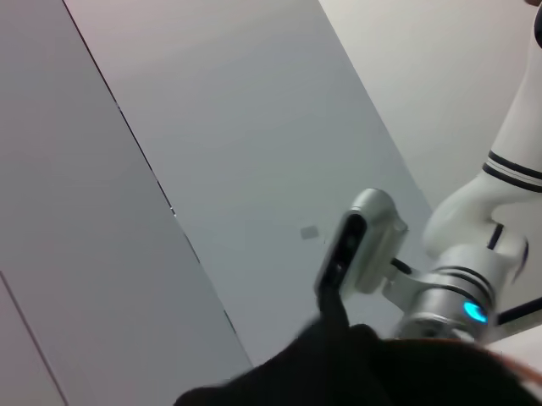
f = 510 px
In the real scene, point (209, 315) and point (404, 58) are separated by 48.3 inches, point to point.
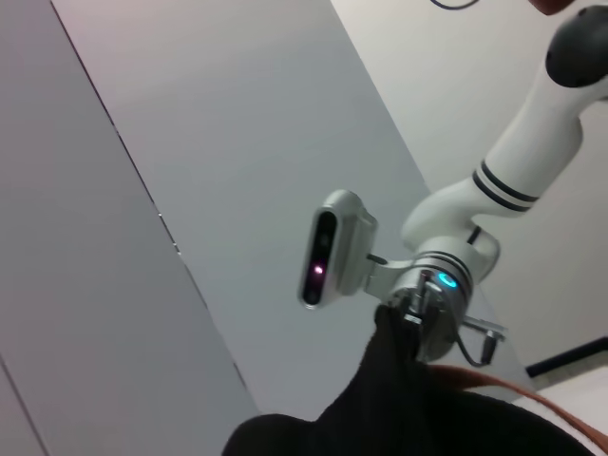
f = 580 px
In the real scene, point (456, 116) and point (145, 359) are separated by 48.1 inches, point to point.
